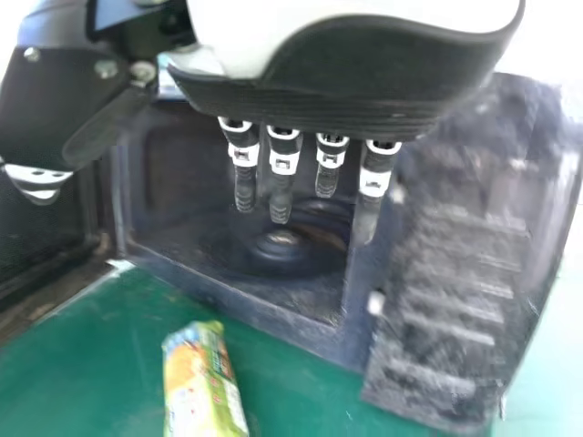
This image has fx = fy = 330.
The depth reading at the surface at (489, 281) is 180mm.
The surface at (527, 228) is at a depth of 165mm.
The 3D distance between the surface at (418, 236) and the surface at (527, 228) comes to 67mm.
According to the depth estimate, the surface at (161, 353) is 293mm from the camera.
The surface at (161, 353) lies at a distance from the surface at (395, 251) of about 251mm.
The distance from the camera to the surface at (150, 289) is 392mm.
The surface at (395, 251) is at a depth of 208mm.
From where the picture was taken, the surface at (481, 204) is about 177mm away.
